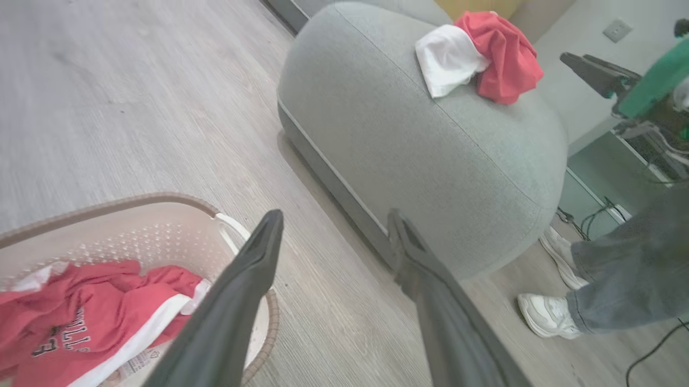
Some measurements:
1. Say the depth of the surface at 181,42.
29.6 in
2. Check if the surface at 627,149 is closer to camera than the surface at 160,259. True or false?
false
3. Work out how far the surface at 329,257 is from the surface at 237,69.
24.9 in
4. Depth of the surface at 237,69 from the viewer?
31.4 in
5. Compare the depth of the surface at 329,257 and the surface at 438,141; which is closer to the camera?
the surface at 438,141
6. How far does the camera sit from the surface at 433,173?
16.6 in
7. Estimate the real-world distance between the surface at 160,259 and the surface at 433,173.
17.0 in
8. Based on this photo, what's the distance between the surface at 438,141 and the surface at 627,149?
62.1 in
